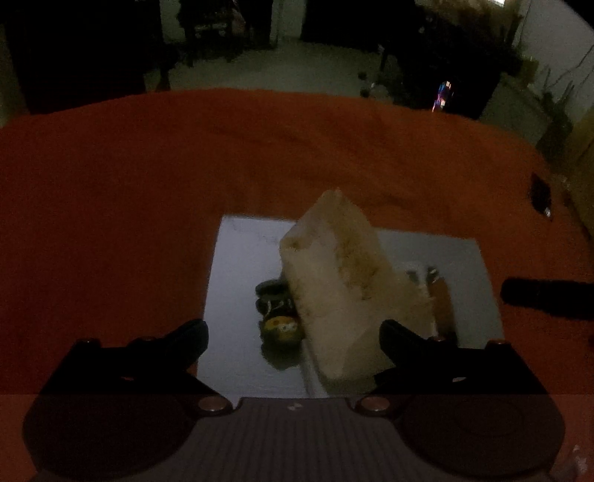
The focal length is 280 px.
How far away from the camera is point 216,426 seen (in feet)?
0.17

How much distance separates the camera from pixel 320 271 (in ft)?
0.77

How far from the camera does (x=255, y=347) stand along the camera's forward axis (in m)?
0.24

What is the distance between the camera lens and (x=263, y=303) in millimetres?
242

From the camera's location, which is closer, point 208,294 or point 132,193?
point 208,294

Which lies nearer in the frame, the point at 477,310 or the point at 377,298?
the point at 377,298

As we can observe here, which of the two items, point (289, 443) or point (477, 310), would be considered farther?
point (477, 310)

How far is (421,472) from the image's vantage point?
35 millimetres

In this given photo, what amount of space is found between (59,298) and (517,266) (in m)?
0.70

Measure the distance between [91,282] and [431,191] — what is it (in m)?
0.54

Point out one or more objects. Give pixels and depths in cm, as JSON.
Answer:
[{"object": "white rectangular sheet", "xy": [241, 260], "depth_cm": 28.3}]

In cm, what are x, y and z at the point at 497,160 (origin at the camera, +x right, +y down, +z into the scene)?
(51.9, -25.4, 54.0)

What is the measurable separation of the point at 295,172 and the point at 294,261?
8.35 inches

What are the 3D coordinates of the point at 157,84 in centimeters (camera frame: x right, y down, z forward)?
(-76.4, -97.9, 119.3)

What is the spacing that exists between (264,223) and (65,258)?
285 mm

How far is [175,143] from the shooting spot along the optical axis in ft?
1.39

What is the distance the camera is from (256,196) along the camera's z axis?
0.38m

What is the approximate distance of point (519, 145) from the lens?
2.035 feet
